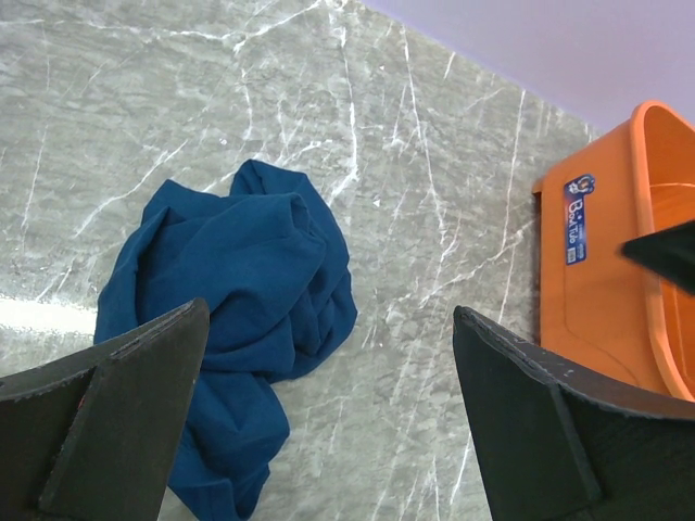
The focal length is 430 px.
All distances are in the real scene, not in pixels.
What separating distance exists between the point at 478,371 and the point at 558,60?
2.248 feet

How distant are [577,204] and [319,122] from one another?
333 mm

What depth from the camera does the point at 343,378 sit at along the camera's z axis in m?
0.407

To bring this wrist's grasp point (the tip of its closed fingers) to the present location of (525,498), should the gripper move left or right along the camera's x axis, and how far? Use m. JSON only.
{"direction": "right", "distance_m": 0.044}

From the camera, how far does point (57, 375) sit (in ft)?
0.270

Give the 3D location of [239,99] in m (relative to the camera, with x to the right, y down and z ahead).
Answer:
(-0.109, -0.168, 0.434)

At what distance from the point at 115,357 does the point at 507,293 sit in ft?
1.711

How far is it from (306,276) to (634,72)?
2.200 ft

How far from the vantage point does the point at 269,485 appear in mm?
351

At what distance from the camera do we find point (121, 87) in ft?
1.245

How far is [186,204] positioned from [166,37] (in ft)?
0.631

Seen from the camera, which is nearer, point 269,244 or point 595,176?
point 269,244

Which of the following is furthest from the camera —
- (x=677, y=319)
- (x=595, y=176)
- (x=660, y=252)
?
(x=677, y=319)

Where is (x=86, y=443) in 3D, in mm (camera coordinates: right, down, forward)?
(-50, 35, 81)

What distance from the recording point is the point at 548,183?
586 mm

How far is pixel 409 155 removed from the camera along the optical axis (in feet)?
1.731

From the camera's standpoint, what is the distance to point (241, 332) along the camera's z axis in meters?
0.276

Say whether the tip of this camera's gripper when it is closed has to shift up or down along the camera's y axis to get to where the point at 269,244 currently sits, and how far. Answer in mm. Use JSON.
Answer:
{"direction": "up", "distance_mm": 30}

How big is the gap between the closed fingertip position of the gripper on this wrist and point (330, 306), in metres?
0.224

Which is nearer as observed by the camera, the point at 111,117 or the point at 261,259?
the point at 261,259

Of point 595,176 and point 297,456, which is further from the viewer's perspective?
point 595,176

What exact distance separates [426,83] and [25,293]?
51.4 centimetres

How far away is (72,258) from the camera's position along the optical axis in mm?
326

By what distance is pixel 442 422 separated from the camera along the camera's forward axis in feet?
1.464

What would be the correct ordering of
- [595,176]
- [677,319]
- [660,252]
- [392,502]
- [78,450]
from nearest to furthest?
1. [78,450]
2. [660,252]
3. [392,502]
4. [595,176]
5. [677,319]

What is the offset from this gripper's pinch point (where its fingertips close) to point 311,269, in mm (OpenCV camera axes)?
(-19, -13, 156)

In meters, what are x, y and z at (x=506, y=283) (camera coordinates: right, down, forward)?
(0.208, 0.027, 0.549)
